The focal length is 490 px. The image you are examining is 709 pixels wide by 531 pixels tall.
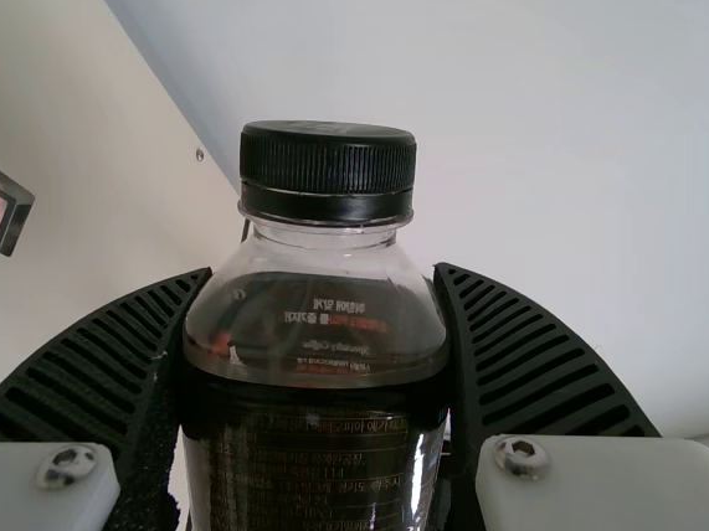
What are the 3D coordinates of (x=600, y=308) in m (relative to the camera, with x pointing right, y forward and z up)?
(0.529, 1.045, -0.092)

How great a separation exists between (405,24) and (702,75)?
332 millimetres

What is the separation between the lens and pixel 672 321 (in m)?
1.08

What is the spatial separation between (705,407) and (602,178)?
1445mm

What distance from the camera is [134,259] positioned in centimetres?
50.2

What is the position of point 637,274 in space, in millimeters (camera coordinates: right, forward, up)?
(524, 899, -17)

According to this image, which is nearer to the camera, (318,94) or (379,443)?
(379,443)

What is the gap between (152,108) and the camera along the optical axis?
52.7 centimetres

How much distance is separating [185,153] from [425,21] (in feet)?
1.05

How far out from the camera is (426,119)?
23.48 inches

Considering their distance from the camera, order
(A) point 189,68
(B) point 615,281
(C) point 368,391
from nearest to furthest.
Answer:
(C) point 368,391 → (A) point 189,68 → (B) point 615,281

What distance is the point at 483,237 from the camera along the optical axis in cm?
80.4

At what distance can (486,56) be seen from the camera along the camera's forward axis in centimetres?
51.8

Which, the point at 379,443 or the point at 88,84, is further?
the point at 88,84

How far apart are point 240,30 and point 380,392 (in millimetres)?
511

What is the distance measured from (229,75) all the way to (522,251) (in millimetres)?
554

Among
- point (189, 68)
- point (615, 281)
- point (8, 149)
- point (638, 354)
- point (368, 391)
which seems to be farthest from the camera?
point (638, 354)

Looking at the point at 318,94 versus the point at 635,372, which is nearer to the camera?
the point at 318,94

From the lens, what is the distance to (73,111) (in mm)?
415

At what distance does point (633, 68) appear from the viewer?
1.722ft

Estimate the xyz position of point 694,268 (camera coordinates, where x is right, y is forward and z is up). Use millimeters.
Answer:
(613, 874, -6)

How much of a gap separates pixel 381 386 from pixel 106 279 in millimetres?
445

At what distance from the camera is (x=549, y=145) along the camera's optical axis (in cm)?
62.4
